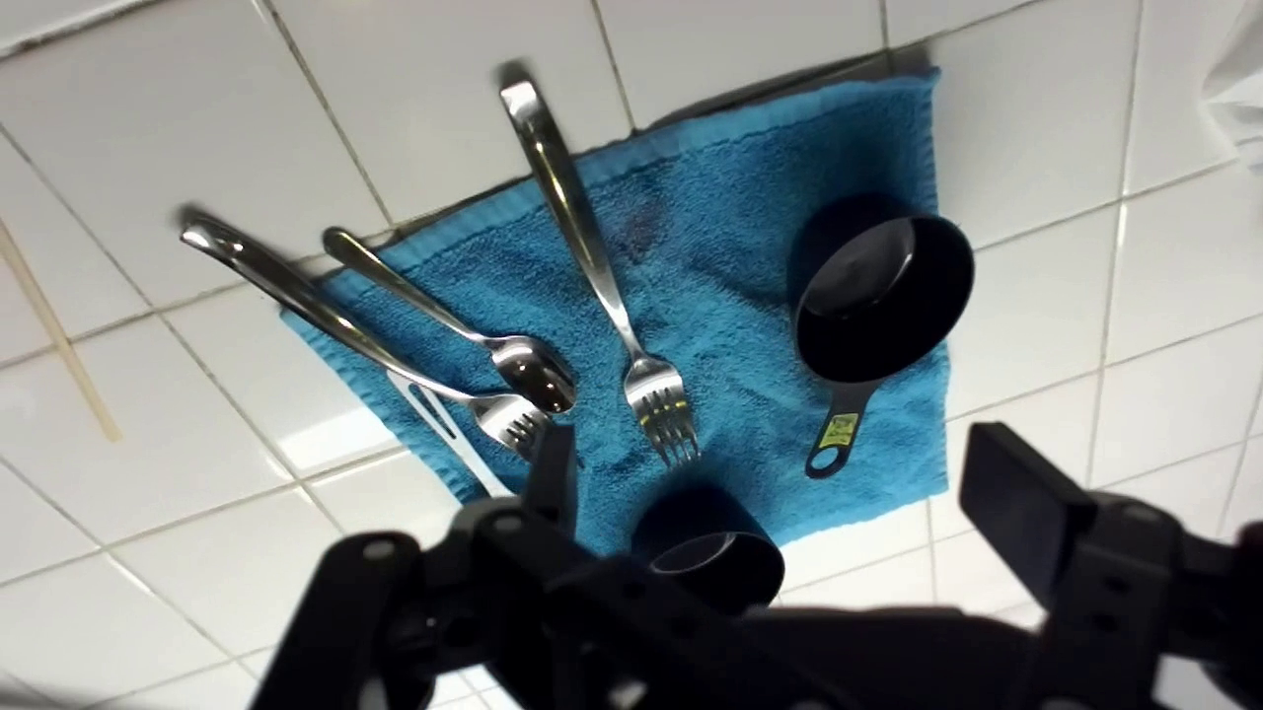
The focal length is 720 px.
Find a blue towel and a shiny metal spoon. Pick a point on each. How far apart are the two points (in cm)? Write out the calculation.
Blue towel: at (707, 188), depth ≈ 32.1 cm
Shiny metal spoon: at (533, 368), depth ≈ 34.8 cm
Difference in the image plane ≈ 11.4 cm
Depth difference = 34.8 - 32.1 = 2.7 cm
Distance = √(difference in the image plane² + depth difference²) = √(11.4² + 2.7²) = 11.7 cm
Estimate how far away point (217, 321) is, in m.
0.324
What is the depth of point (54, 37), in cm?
25.5
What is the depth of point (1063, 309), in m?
0.394
